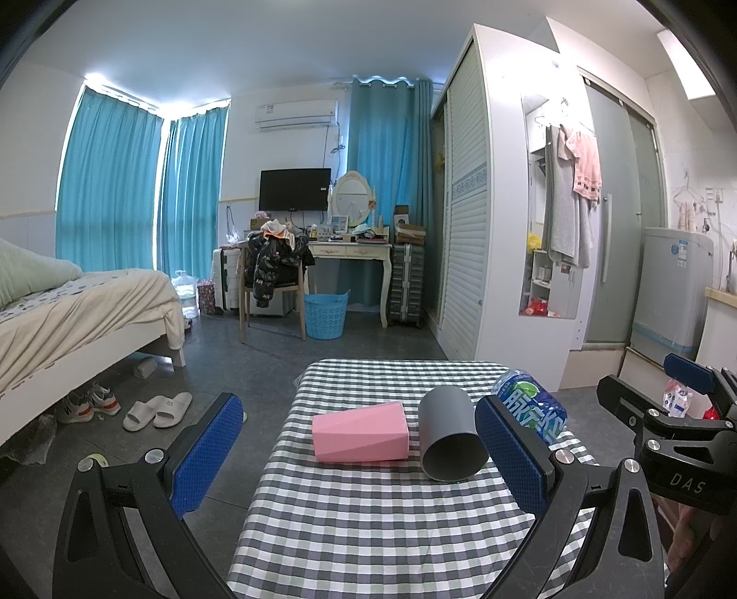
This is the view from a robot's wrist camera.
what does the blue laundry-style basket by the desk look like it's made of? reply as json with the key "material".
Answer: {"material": "plastic"}
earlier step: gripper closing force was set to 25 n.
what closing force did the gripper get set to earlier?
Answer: it was set to 25 n.
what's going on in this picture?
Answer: two gripper jaws reach toward a few objects on a cloth-covered table, with a lived-in bedroom behind them.
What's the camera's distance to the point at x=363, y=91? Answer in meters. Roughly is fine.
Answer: 2.3 meters.
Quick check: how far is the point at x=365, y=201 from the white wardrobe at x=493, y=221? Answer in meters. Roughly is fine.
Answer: 1.6 meters.
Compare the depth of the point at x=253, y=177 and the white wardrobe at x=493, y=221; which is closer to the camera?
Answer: The white wardrobe at x=493, y=221.
